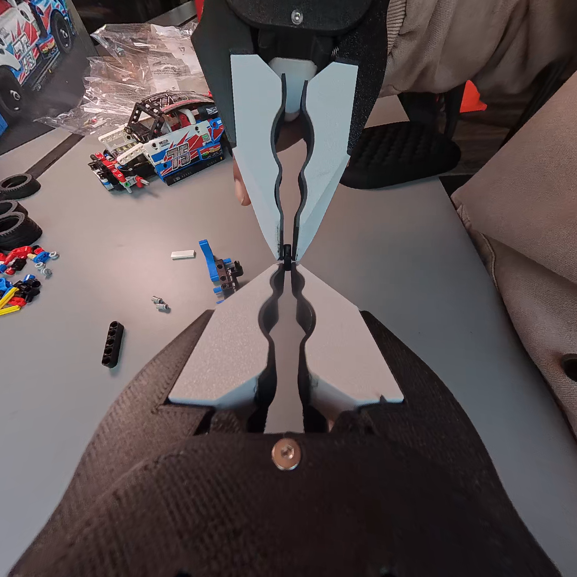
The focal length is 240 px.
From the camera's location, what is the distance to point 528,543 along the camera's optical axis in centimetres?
4.2

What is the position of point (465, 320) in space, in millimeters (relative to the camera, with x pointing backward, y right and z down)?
(-204, 149, 27)

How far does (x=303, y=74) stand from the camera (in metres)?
0.14

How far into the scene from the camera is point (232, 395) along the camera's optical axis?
65 millimetres

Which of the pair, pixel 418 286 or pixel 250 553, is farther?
pixel 418 286

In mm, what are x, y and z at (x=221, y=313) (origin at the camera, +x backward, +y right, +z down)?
(-94, -26, 10)

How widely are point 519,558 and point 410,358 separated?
0.139ft

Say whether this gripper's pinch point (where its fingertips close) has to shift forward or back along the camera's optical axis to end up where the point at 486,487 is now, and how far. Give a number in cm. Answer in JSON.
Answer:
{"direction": "back", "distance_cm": 10.4}

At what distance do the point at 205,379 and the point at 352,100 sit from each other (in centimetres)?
14.6

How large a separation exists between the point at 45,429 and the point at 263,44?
274 millimetres

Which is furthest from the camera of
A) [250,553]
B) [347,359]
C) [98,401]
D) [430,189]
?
[430,189]

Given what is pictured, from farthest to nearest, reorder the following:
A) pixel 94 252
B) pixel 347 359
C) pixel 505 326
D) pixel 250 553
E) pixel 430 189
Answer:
1. pixel 430 189
2. pixel 94 252
3. pixel 505 326
4. pixel 347 359
5. pixel 250 553

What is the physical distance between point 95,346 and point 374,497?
0.790 ft

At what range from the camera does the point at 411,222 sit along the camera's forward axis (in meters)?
0.28

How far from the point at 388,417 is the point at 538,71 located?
0.34 meters

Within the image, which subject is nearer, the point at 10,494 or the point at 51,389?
the point at 10,494

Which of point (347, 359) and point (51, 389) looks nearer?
point (347, 359)

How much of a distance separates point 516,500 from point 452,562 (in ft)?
0.54

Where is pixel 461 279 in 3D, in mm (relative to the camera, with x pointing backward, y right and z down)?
(-228, 163, -9)

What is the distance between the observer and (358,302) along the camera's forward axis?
219 millimetres

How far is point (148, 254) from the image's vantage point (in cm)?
26.4

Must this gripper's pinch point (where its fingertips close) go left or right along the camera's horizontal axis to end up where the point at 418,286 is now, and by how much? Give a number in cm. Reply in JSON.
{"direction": "right", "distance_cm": 12.1}

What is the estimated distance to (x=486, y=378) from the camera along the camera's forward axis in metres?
0.18

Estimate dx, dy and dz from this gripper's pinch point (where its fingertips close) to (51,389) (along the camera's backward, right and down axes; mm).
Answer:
(-33, -181, 92)

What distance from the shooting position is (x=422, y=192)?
30.6cm

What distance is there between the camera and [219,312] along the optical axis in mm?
95

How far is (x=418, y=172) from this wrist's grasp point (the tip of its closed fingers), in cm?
27.1
